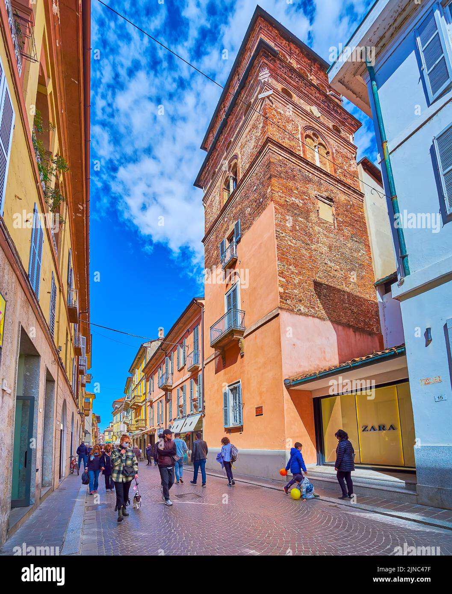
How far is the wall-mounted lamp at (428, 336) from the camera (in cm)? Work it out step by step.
Opposite edges: (426, 327), (428, 345)
Real size ≈ 35.7 cm
Apparent size = √((428 - 426)² + (345 - 327)²) = 18 px
Focal length ≈ 400 px
Distance = focal length × real size / apparent size = 400 × 35.7 / 18 = 793.3 cm
